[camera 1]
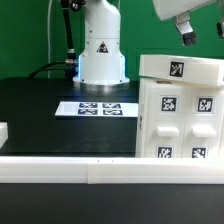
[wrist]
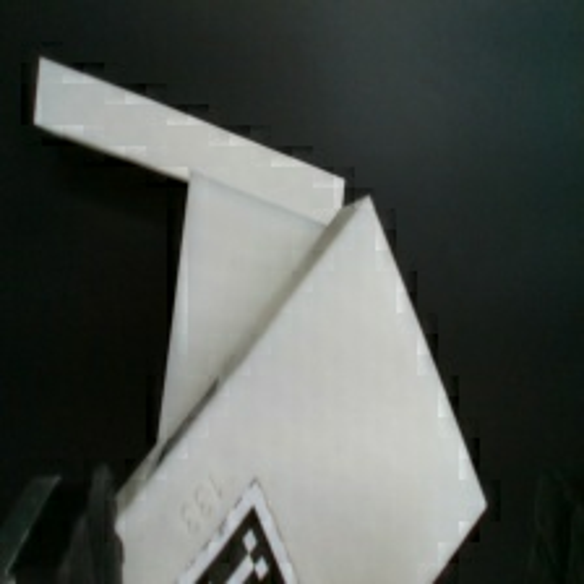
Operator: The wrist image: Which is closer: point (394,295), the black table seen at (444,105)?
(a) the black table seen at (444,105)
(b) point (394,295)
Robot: (b)
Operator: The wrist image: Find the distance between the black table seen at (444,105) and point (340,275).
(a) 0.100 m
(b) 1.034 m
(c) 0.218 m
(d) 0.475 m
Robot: (c)
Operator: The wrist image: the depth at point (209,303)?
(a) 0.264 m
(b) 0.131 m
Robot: (b)
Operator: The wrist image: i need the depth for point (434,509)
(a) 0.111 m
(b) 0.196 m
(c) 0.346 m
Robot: (a)
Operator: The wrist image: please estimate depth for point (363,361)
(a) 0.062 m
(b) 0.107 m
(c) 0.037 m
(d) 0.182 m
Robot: (b)
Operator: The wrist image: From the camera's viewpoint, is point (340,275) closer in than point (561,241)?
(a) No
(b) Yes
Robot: (b)
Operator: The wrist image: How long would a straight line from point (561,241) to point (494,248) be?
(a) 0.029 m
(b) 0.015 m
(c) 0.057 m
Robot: (c)
